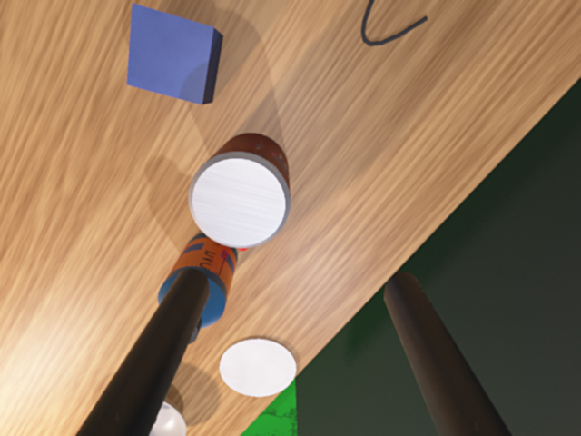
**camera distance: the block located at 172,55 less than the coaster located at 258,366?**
Yes.

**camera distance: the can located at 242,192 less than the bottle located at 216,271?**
Yes.

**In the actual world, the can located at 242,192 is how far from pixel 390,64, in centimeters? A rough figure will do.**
19 centimeters.

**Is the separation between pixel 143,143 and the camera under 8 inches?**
No.

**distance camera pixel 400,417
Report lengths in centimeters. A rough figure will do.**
63 centimeters.

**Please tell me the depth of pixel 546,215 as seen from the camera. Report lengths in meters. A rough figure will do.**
0.60 meters.

